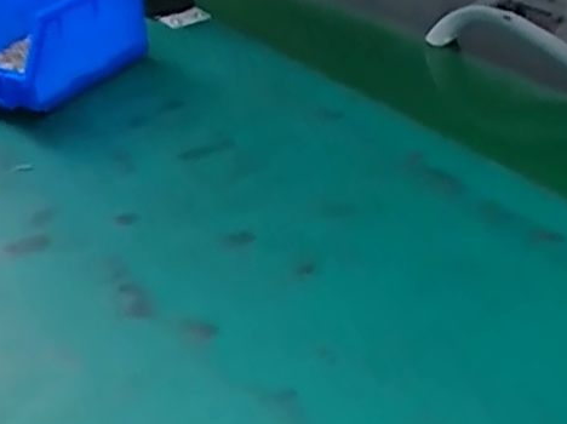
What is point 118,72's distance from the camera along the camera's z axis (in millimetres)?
570

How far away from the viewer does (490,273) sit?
0.383 meters

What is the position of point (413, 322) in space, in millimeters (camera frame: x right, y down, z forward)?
(66, 57, 366)

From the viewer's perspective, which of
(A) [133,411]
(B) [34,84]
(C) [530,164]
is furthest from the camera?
(C) [530,164]

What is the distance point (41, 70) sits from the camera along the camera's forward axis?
1.658 ft

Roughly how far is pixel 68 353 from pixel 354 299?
14.3 centimetres

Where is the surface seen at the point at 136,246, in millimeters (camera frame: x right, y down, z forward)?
(-81, 19, 406)

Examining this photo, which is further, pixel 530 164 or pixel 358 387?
pixel 530 164

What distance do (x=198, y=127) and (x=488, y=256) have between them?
22.2 cm

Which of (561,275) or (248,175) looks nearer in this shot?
(561,275)

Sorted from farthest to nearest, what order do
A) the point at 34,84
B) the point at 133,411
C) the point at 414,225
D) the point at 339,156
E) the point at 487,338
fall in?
the point at 34,84
the point at 339,156
the point at 414,225
the point at 487,338
the point at 133,411

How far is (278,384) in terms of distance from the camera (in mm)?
322

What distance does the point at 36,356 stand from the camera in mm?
342

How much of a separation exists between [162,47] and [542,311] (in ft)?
1.328

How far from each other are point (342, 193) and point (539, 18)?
0.873 feet

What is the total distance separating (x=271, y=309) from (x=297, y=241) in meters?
0.057

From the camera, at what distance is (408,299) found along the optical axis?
375 mm

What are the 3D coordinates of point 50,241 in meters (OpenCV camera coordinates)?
(-0.132, 0.017, 0.417)

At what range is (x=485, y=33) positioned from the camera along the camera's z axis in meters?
0.616

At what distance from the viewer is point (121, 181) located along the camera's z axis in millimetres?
456

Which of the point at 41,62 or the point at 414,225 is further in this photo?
the point at 41,62

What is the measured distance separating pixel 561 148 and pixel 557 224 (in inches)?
8.84

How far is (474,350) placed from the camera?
351 mm
